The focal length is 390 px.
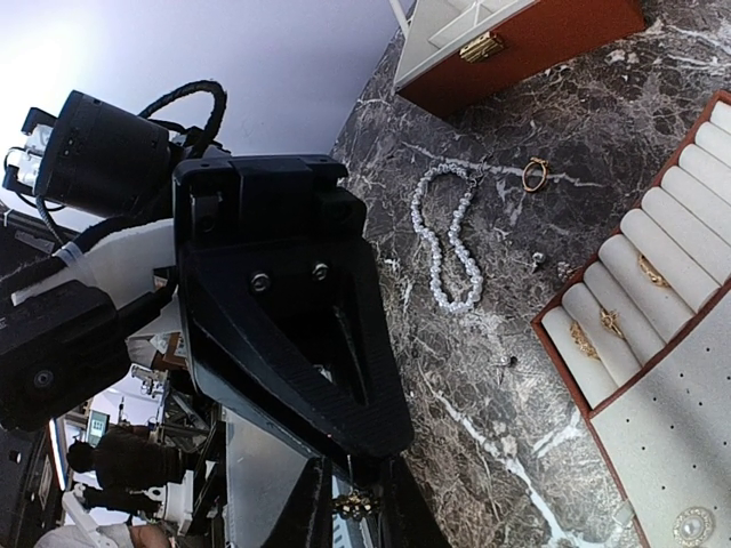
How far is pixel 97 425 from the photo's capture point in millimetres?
2727

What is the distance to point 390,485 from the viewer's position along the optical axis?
7.9 centimetres

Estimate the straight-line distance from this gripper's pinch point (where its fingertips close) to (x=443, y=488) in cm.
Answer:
17.3

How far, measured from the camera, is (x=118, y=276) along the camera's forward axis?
0.124 metres

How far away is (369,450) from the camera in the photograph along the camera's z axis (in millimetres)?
94

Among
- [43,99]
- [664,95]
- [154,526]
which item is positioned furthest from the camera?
[154,526]

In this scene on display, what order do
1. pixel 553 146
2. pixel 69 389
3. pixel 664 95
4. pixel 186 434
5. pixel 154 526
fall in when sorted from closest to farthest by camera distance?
1. pixel 69 389
2. pixel 664 95
3. pixel 553 146
4. pixel 154 526
5. pixel 186 434

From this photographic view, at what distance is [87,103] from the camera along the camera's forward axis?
0.459 feet

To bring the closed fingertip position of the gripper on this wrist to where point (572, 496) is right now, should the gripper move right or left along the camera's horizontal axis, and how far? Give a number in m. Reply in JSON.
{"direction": "right", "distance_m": 0.108}

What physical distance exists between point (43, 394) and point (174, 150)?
136 mm

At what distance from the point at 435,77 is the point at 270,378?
302mm

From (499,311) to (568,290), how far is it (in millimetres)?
70

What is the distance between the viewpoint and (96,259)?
0.116 meters

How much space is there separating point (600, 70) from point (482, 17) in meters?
0.142

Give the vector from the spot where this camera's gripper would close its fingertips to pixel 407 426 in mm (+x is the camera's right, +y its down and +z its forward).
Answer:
(14, -10, 9)

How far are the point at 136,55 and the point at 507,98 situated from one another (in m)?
0.634

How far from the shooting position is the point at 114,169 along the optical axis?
0.498 feet

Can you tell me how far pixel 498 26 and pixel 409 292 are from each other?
0.229 metres

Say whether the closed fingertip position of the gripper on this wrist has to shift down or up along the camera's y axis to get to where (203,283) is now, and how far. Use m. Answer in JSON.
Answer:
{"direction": "up", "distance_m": 0.049}

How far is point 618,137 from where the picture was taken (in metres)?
0.185

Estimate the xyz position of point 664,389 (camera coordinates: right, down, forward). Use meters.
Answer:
(0.120, 0.045, 0.115)

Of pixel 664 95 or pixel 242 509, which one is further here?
pixel 242 509

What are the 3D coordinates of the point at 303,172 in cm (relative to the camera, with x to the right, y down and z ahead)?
(-1.8, -3.5, 13.0)

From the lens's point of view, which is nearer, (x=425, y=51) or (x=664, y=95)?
(x=664, y=95)

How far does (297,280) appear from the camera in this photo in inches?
5.18

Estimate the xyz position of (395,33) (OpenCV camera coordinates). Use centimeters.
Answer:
(7.0, -41.5, 58.5)

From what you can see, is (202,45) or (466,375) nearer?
(466,375)
